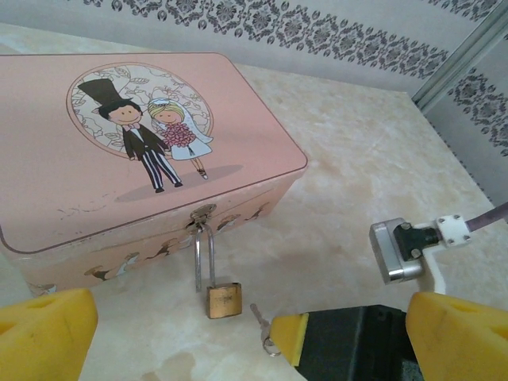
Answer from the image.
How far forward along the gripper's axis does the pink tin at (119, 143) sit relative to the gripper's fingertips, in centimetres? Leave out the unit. 15.7
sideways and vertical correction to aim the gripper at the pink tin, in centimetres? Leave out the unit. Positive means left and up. +9.9, +0.3
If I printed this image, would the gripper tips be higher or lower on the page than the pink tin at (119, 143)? lower
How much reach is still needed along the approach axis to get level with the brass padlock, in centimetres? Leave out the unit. 12.8
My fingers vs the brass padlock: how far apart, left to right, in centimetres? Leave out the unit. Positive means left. +2.3
